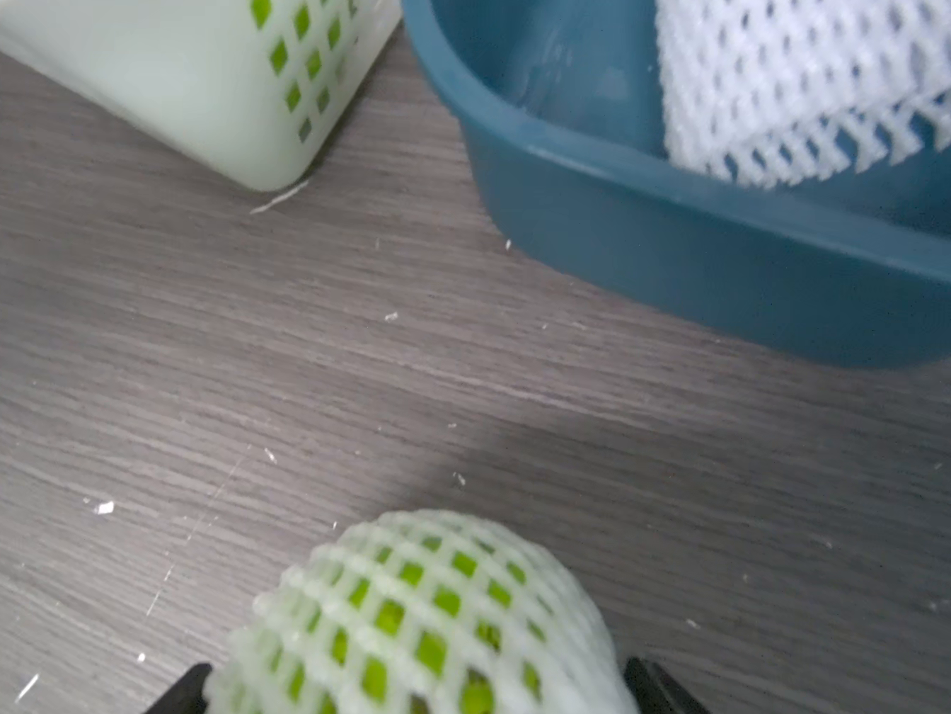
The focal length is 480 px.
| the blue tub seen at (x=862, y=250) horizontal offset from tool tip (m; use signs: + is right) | 0.06 |
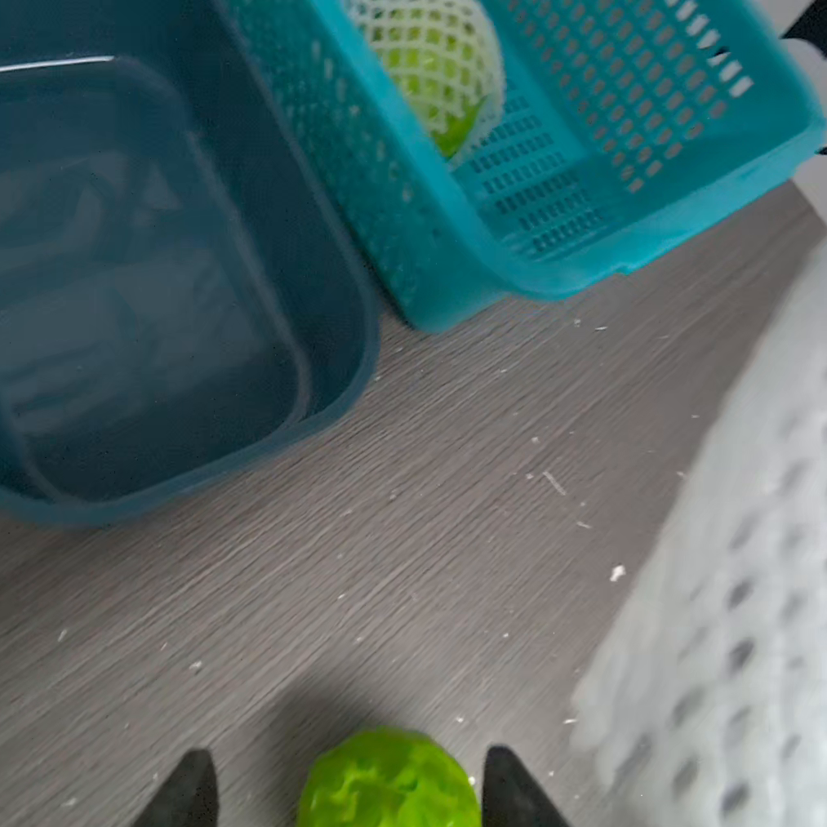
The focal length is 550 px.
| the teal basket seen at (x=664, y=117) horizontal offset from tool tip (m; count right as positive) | 0.20 |
